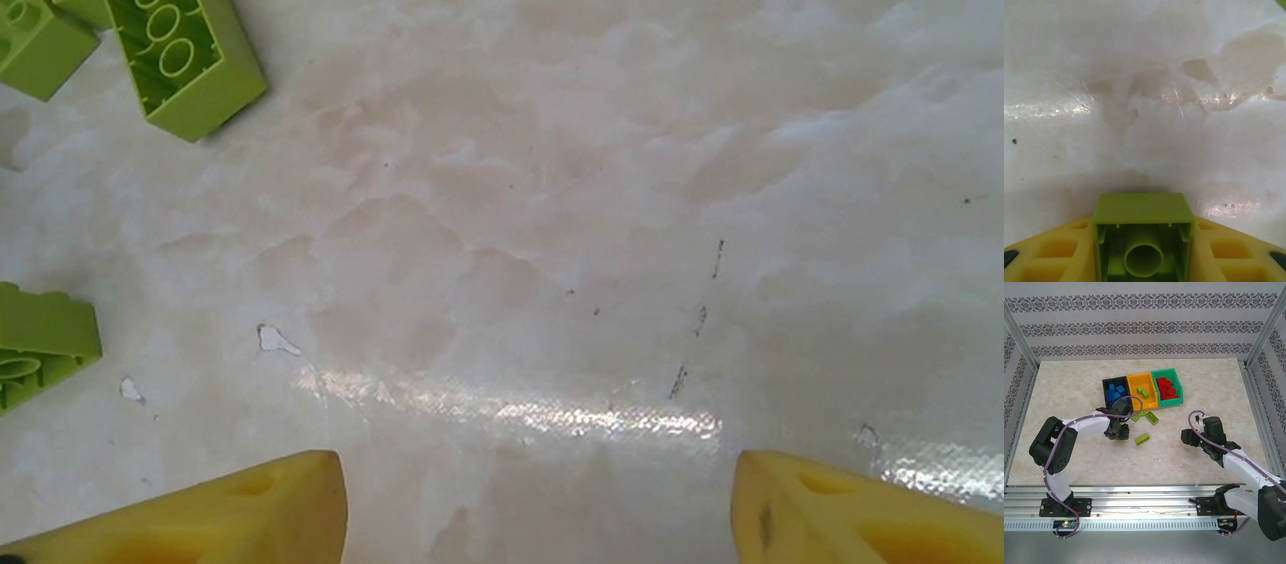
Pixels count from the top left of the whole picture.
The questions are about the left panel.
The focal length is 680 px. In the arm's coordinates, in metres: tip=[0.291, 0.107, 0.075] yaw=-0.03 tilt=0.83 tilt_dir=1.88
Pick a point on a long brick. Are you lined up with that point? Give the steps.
Long brick: at (180, 31)
Where the gripper would land if it went straight down: (635, 472)
Offset right in the picture: about -0.131 m
Offset up in the picture: about 0.129 m
Picture right, in the arm's axes = (cos(yaw), sin(yaw)) = (cos(-0.03), sin(-0.03)) = (1.000, -0.030)
Picture up, in the arm's axes = (-sin(yaw), cos(yaw)) = (0.030, 1.000)
Move = offset right * picture right + offset up * picture up = -0.131 * (1.000, -0.030) + 0.129 * (0.030, 1.000) = (-0.127, 0.133) m
Target = tip + move = (0.291, 0.107) + (-0.127, 0.133) = (0.164, 0.240) m
Length of the move = sqrt((-0.127)^2 + 0.133^2) = 0.184 m
Lined up (within 0.02 m)? 0.184 >= 0.02, so no
